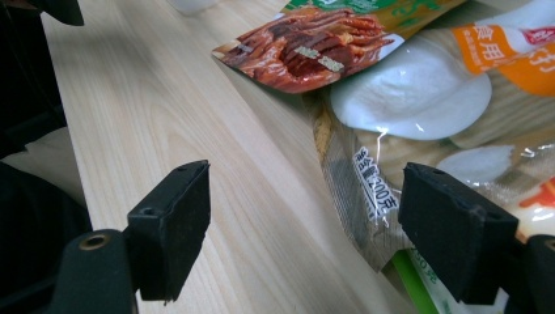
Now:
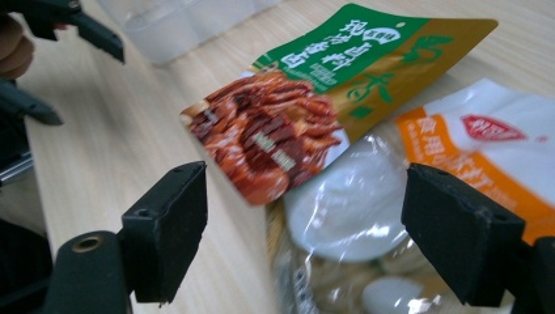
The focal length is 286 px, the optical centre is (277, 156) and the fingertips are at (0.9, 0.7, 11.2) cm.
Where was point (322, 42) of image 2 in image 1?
out of view
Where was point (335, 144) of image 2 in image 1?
[388, 43]
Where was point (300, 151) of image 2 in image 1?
[348, 54]
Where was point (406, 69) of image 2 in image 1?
out of view
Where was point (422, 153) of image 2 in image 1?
[480, 58]
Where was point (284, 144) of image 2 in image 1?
[330, 51]
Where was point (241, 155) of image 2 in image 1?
[282, 68]
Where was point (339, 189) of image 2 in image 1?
[395, 84]
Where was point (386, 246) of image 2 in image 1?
[456, 128]
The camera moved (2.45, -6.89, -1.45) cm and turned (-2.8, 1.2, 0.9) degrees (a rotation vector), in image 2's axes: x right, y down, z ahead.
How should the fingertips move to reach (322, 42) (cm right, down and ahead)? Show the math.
In image 1: out of view, so can't triangulate
Depth by eye ≈ 28.8 cm
Right of the camera = (x − centre x) × depth / focal length = (322 − 277) × 28.8 / 286 = 4.5 cm
Down from the camera = (y − centre y) × depth / focal length = (42 − 156) × 28.8 / 286 = -11.5 cm
Offset = (right, down, depth) − fingertips = (4.5, -11.5, 28.8) − (0.9, 0.7, 11.2) = (3.6, -12.2, 17.6) cm
Between the fingers? no
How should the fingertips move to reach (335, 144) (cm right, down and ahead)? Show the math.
In image 1: (388, 43)
Lens distortion: small
Without the rotation = (388, 43) rotated by (2.8, -1.2, -0.9) degrees = (381, 26)
Disparity in y = 26 − 144 = -118 px
Pixels from centre = 26 − 156 = -130 px
Depth = (focal length × move down − pixels from centre × move ahead) / disparity = (286 × (-6.89) − (-130) × (-1.45)) / (-118) = (-1970.54 − 188.5) / (-118) = -2159.04 / (-118) = 18.3 cm
Right of the camera = (x − centre x) × depth / focal length = (335 − 277) × 18.3 / 286 = 3.7 cm
Down from the camera = (y − centre y) × depth / focal length = (144 − 156) × 18.3 / 286 = -0.8 cm
Offset = (right, down, depth) − fingertips = (3.7, -0.8, 18.3) − (0.9, 0.7, 11.2) = (2.8, -1.5, 7.1) cm
Between the fingers? no
